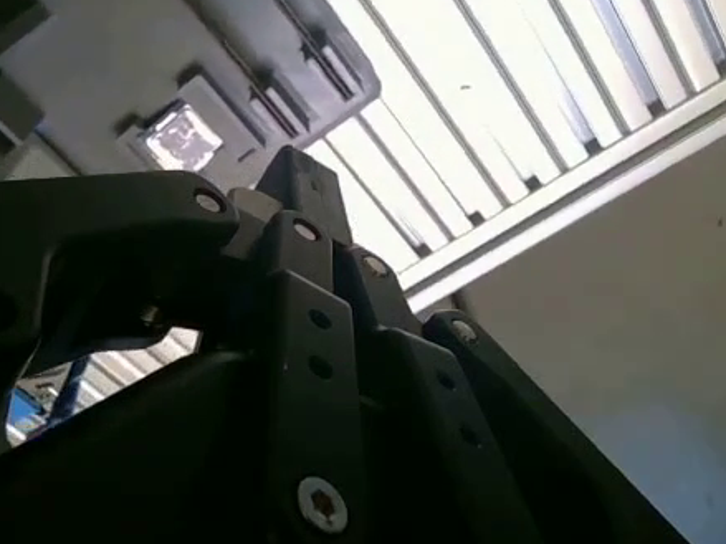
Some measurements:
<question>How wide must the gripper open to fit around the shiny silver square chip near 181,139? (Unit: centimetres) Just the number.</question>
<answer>3.5</answer>
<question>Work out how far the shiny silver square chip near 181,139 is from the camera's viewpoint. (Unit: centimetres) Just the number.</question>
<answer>36.8</answer>
